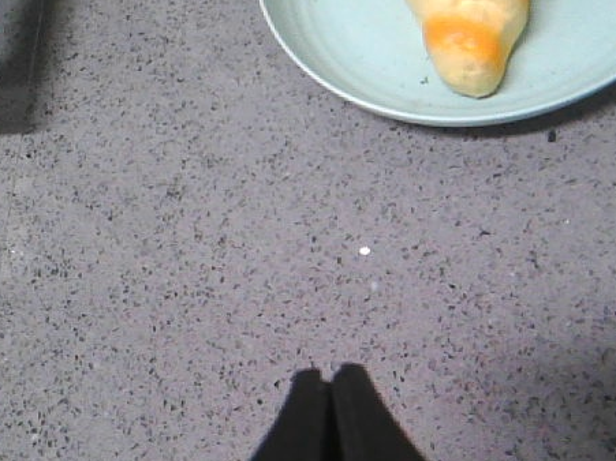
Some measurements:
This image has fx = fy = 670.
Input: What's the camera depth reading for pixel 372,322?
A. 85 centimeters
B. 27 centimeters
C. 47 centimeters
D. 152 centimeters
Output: B. 27 centimeters
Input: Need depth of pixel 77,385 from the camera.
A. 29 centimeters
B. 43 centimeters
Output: A. 29 centimeters
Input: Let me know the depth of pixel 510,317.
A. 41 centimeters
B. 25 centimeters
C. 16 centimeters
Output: B. 25 centimeters
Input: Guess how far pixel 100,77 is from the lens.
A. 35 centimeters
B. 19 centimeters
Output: A. 35 centimeters
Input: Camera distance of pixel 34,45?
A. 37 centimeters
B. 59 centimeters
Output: A. 37 centimeters
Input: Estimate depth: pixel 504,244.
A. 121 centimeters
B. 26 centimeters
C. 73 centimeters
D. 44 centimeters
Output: B. 26 centimeters
